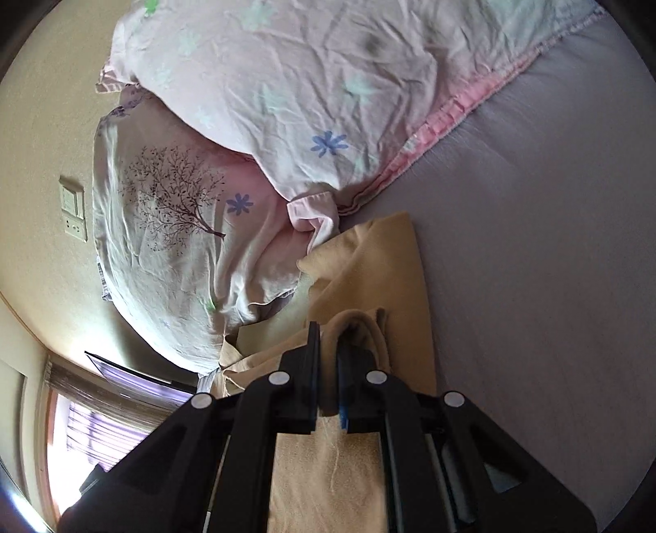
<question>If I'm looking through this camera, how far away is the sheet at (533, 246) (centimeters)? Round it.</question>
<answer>9 centimeters, roughly.</answer>
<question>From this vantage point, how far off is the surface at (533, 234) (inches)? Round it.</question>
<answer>3 inches, roughly.</answer>
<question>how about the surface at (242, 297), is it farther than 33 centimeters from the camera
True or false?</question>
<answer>false</answer>
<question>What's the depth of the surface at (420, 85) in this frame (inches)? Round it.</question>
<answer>5 inches from the camera.</answer>
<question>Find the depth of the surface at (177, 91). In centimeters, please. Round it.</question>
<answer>The depth is 13 centimeters.</answer>
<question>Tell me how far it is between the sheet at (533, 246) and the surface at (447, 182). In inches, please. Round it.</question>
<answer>Somewhere around 3 inches.</answer>
